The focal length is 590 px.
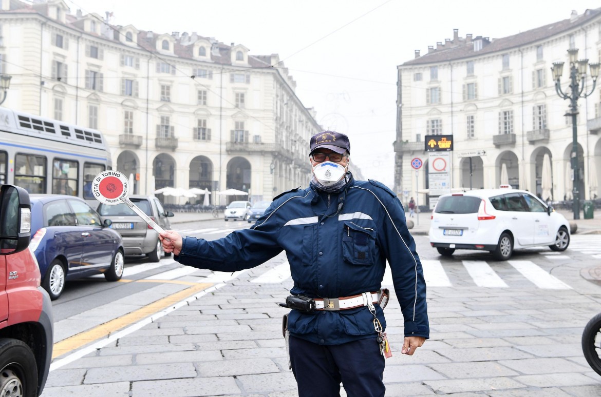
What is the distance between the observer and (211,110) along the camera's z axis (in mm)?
58938

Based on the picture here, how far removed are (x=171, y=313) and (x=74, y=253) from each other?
2350 millimetres

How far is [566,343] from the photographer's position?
5.79 m

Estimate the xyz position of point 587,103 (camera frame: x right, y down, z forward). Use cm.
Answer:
(2150, -709, 4444)

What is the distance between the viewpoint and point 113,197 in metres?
2.78

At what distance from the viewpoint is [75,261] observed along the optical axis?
891 cm

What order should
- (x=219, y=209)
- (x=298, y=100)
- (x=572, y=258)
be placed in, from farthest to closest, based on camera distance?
(x=298, y=100), (x=219, y=209), (x=572, y=258)

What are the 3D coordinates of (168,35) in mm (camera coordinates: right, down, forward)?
(-13047, -16087, 58594)

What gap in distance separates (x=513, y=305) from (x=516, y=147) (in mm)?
49165

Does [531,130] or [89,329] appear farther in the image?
[531,130]

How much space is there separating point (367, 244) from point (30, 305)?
1.96m

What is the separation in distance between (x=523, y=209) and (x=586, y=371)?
9.47 metres

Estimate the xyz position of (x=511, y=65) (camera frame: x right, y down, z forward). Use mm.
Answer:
(19571, -12294, 55000)

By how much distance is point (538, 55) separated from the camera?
52312mm

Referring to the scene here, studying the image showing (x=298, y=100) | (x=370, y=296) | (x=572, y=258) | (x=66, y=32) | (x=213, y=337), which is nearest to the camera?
(x=370, y=296)

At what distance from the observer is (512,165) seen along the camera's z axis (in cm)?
5856

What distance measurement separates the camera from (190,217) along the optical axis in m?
44.7

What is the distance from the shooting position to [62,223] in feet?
28.8

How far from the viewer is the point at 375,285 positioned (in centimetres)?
281

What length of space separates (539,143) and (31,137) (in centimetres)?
4621

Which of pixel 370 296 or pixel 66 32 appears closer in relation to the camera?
pixel 370 296

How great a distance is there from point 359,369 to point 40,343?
201cm
